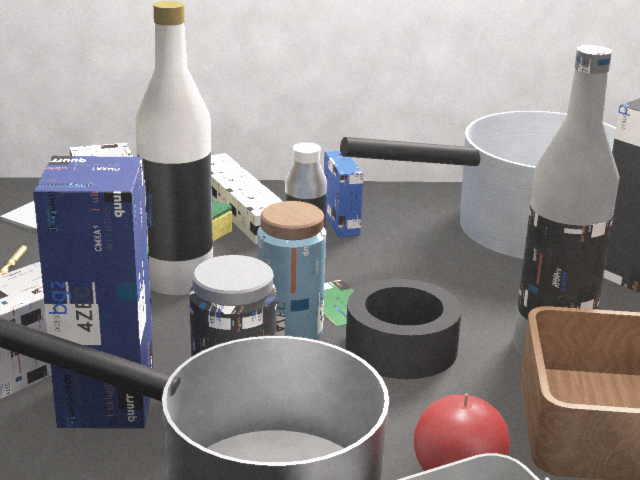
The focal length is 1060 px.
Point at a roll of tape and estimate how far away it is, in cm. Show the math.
Location: (401, 342)
Endpoints: (346, 326), (459, 331)
Apparent span = √((459 - 346)² + (331 - 326)²) = 113 px
Real span ≈ 10.7 cm
Distance = focal length · real span / apparent span = 1060 · 10.7 / 113 = 100.4 cm
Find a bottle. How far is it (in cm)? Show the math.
Location: (571, 202)
Endpoints: (560, 306), (592, 45)
Apparent span = √((592 - 560)² + (306 - 45)²) = 263 px
Real span ≈ 24.1 cm
Distance = focal length · real span / apparent span = 1060 · 24.1 / 263 = 97.1 cm
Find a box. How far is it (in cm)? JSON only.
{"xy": [343, 194], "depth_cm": 123.9}
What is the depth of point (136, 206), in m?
0.845
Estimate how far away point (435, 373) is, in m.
1.000
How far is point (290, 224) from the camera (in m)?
0.978
